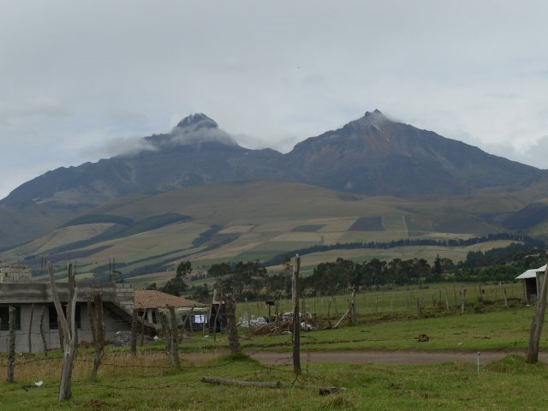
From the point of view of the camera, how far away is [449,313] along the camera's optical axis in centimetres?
5931

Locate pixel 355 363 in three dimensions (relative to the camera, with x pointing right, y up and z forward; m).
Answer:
(2.89, -5.57, 28.56)

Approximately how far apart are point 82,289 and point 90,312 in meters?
18.0

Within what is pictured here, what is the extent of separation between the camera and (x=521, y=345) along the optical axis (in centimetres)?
3078

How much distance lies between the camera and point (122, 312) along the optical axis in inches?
2019

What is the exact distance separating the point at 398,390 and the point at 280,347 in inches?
820

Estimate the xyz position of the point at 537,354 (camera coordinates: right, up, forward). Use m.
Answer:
(7.83, -4.44, 24.06)

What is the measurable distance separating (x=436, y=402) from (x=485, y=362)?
910 cm

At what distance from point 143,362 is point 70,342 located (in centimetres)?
844

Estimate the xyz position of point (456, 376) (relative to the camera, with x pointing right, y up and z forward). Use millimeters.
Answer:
(5113, -4778, 22641)

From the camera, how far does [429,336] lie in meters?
40.5

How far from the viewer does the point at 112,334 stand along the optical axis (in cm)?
5147

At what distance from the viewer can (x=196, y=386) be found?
909 inches

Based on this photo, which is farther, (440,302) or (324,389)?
(440,302)

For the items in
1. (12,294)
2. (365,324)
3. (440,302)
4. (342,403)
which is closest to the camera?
(342,403)

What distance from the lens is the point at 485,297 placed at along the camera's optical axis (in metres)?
73.3

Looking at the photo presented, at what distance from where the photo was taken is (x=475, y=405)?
703 inches

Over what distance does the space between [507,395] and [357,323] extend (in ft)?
126

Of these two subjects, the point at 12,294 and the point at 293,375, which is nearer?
the point at 293,375

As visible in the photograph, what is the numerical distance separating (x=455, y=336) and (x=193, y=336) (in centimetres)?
2353

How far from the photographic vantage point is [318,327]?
182ft

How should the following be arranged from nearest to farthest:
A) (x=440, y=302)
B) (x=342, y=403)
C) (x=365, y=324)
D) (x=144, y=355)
(x=342, y=403)
(x=144, y=355)
(x=365, y=324)
(x=440, y=302)
